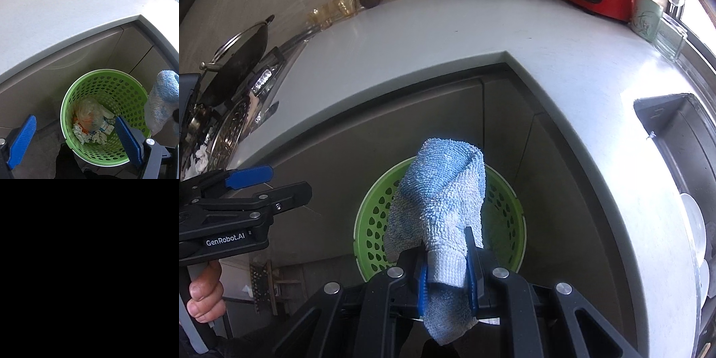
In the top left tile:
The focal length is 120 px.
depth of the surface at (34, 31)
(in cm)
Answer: About 17.3 cm
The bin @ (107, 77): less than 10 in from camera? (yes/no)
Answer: No
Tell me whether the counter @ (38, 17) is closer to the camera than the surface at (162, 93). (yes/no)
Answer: No
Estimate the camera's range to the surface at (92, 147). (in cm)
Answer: About 45.2 cm
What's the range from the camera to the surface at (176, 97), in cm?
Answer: About 13.4 cm
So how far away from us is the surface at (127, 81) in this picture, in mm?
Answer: About 365 mm
